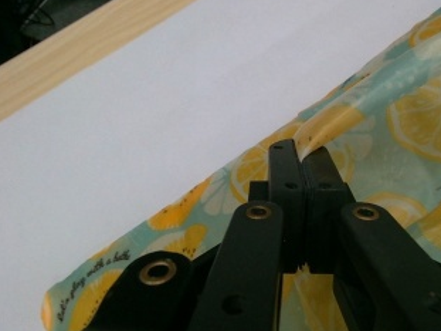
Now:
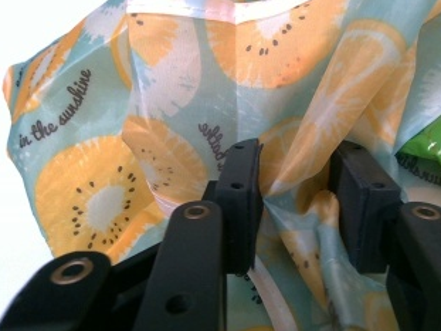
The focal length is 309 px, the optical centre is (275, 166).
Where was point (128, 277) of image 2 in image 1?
on the gripper
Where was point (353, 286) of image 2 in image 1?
moved
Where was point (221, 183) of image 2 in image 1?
on the gripper
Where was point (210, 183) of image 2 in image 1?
on the gripper
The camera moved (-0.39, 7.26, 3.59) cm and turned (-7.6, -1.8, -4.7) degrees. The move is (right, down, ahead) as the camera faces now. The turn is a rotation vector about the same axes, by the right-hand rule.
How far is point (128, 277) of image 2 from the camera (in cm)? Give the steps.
In image 1: it moves with the camera, so can't triangulate
Depth by eye ≈ 6.1 cm
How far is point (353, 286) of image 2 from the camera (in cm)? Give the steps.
In image 1: it moved, so can't triangulate
Depth by eye ≈ 7.4 cm
